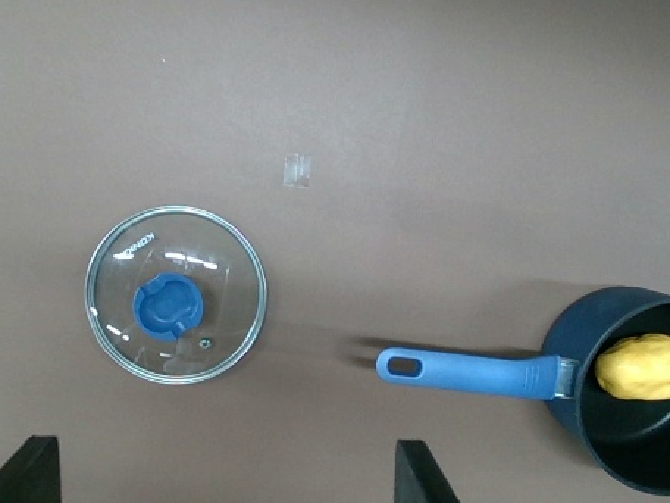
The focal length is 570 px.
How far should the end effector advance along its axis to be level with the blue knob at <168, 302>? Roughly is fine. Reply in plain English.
For the fingertips to be even with the blue knob at <168, 302>, the arm must advance 33 cm.
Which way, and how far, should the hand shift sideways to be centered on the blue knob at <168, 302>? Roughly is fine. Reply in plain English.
Lining my fingers up with the blue knob at <168, 302> takes a sideways move of 8 cm to the left.
